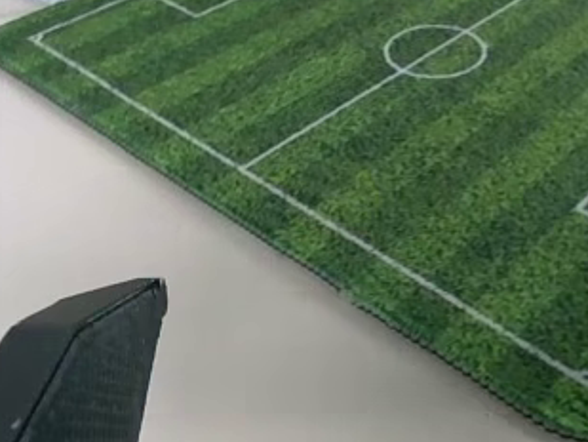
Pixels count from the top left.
- closer one? point 566,296 / point 328,181
Format: JSON
- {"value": "point 566,296"}
- quick check: point 137,40 or point 533,421 closer to cam? Format: JSON
- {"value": "point 533,421"}
- Estimate the distance from the camera to point 503,103. Answer in inches. Format: JSON
- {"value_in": 9.0}
- From this vantage point, how far off is point 524,286, in inches? Format: JSON
- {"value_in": 6.8}
- For this image, determine the depth of point 155,317. Answer in inches. Format: JSON
- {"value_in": 4.0}
- What is the Euclidean distance between point 533,421 and point 155,317, in inches? Format: JSON
- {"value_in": 3.4}
